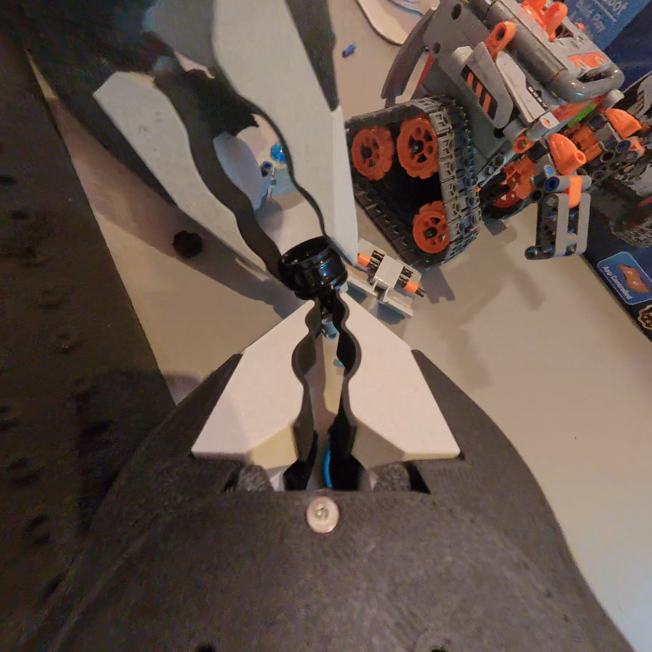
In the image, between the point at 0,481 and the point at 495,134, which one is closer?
the point at 0,481

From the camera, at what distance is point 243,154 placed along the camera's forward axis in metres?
0.146

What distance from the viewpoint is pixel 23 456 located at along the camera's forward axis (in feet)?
0.330

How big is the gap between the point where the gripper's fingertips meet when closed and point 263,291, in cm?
4.5

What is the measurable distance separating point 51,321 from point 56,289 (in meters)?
0.016

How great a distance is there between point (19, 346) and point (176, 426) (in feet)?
0.323

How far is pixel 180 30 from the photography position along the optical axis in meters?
0.095

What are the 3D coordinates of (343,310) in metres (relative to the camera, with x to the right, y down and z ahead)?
(0.008, -0.007, 0.119)

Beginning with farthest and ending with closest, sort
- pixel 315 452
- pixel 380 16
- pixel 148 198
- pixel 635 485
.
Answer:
pixel 380 16
pixel 635 485
pixel 148 198
pixel 315 452

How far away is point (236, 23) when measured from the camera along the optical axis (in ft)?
0.255

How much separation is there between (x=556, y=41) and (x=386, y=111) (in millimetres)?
89

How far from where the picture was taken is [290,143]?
0.316ft

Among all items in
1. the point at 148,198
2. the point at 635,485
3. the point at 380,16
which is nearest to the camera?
the point at 148,198

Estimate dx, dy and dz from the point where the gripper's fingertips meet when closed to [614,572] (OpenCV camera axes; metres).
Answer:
(0.187, 0.174, 0.025)

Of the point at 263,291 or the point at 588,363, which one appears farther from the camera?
the point at 588,363

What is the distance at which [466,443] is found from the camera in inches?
2.59

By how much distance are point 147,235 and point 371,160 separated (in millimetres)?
169

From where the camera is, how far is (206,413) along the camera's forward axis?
7.2 centimetres

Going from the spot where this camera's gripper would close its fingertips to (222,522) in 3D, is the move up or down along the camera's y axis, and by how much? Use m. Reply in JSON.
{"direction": "down", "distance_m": 0.049}

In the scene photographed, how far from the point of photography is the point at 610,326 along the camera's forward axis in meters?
0.268

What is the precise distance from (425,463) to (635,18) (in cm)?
37.6

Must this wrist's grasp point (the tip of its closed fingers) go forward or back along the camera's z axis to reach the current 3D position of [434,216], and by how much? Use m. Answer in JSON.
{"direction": "forward", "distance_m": 0.043}

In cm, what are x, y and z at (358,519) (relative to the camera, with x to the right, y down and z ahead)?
(0.6, 3.5, 4.9)

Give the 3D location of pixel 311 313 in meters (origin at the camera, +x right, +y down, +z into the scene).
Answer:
(-0.006, -0.005, 0.118)

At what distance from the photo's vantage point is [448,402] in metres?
0.076

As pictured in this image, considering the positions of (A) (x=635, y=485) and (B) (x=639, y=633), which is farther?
(A) (x=635, y=485)

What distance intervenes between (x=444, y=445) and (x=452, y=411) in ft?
0.038
